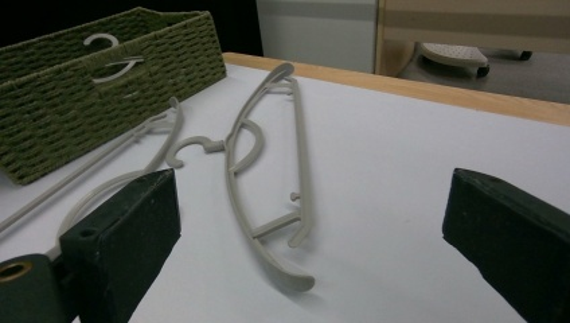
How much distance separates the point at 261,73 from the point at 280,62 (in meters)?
0.082

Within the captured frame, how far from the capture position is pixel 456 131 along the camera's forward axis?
35.3 cm

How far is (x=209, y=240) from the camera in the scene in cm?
27.9

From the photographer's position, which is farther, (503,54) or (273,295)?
(503,54)

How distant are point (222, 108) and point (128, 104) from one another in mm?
143

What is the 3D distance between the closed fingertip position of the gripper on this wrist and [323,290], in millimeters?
150

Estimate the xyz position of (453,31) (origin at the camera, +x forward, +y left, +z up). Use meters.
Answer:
(1.258, -0.734, 0.562)

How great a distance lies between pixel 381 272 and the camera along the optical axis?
0.232 metres

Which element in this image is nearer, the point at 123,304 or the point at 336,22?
the point at 123,304

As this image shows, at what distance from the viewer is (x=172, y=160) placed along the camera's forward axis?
382 millimetres

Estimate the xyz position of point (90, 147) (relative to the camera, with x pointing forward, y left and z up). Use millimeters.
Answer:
(428, 286, 20)

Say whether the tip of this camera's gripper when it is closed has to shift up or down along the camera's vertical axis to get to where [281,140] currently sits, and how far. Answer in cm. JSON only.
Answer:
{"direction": "up", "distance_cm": 3.4}

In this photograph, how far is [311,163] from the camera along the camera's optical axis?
0.344 m

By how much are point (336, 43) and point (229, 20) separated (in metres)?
0.575

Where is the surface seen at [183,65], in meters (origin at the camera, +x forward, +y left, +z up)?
(0.503, 0.174, 0.165)

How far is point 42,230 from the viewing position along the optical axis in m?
0.318

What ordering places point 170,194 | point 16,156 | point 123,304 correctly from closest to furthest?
point 123,304, point 170,194, point 16,156

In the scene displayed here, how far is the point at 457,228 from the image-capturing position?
0.287 feet

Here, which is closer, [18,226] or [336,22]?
[18,226]

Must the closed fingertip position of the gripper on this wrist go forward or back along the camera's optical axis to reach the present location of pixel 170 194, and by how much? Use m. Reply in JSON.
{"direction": "back", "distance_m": 0.027}

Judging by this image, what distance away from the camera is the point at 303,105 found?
1.478ft

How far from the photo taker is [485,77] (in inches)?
63.72

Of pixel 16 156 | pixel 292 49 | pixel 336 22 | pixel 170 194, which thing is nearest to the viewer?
pixel 170 194

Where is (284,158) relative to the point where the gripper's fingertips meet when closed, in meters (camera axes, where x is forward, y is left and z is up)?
(0.247, 0.009, 0.010)

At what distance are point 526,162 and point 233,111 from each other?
0.382 metres

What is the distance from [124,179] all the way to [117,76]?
0.551 ft

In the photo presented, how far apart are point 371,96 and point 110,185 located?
1.246 ft
